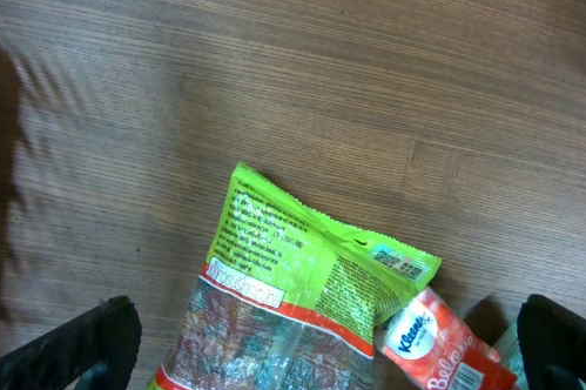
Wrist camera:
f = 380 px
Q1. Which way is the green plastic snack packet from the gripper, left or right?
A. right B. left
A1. B

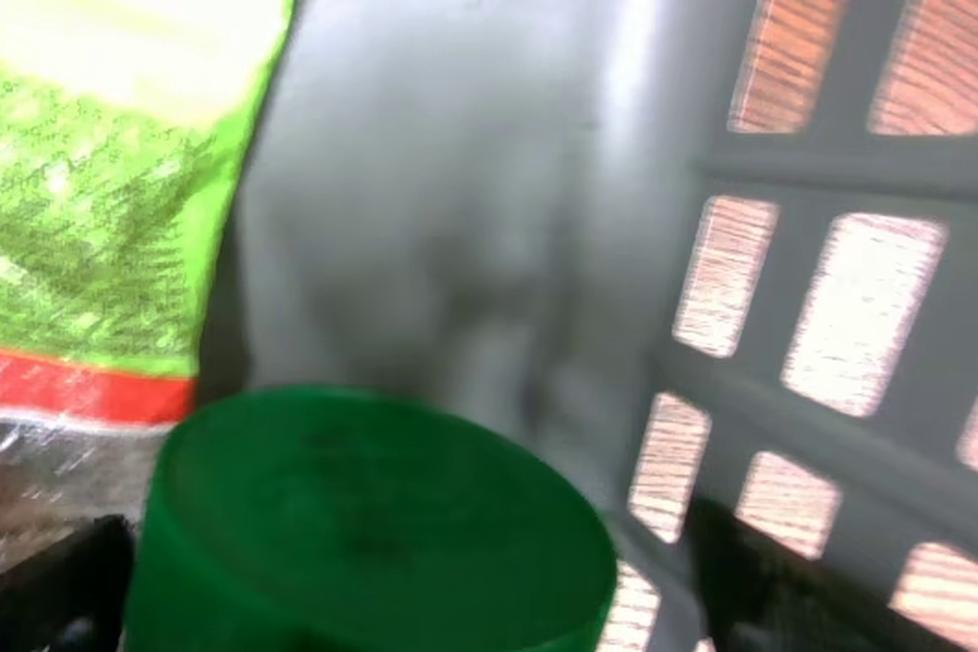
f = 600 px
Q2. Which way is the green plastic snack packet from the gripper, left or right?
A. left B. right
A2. A

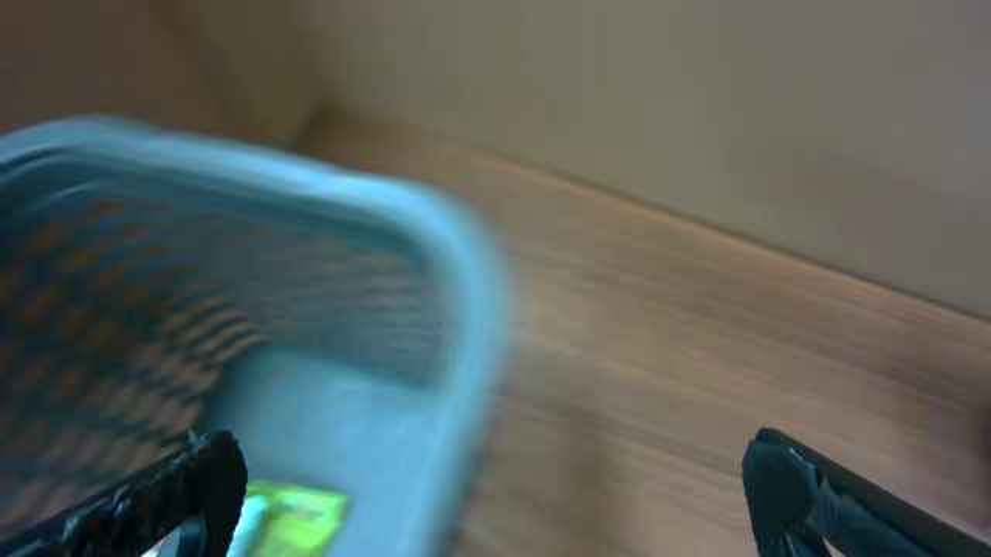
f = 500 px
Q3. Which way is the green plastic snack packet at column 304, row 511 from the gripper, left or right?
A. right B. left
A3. B

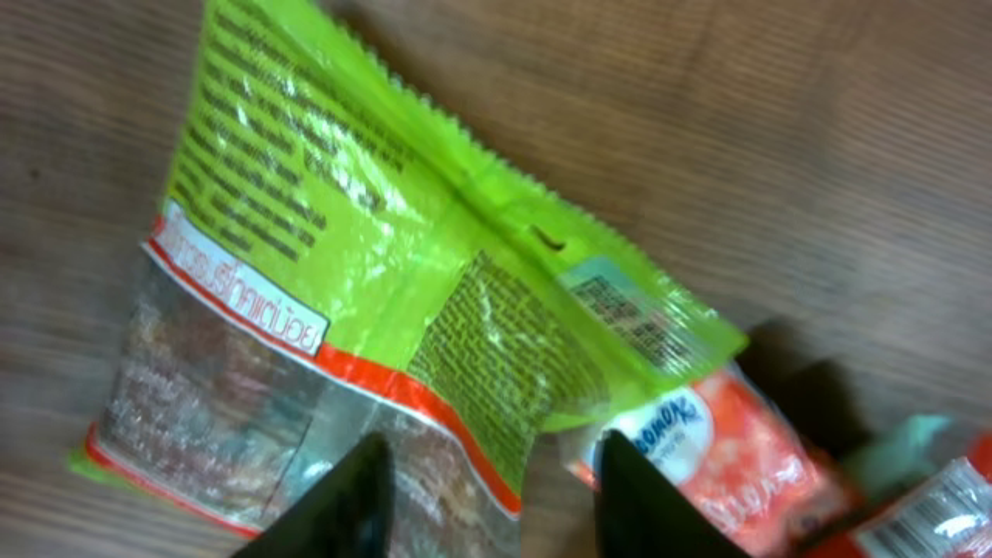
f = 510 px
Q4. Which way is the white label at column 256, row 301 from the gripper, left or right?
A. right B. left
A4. B

